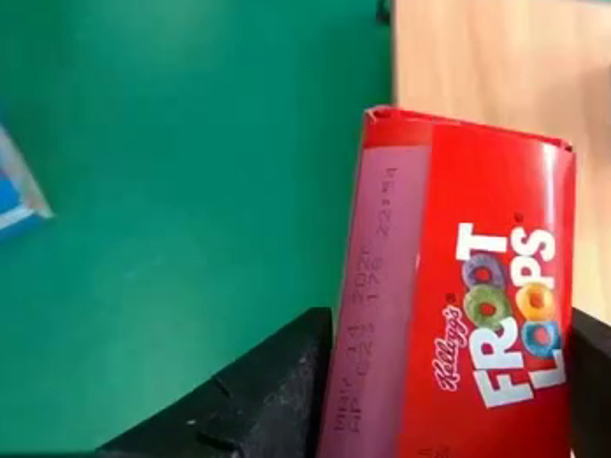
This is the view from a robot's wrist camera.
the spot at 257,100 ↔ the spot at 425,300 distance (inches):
11.7
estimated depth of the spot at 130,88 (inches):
14.1
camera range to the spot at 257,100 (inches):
14.3
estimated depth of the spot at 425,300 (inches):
3.3
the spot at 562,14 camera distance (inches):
13.5
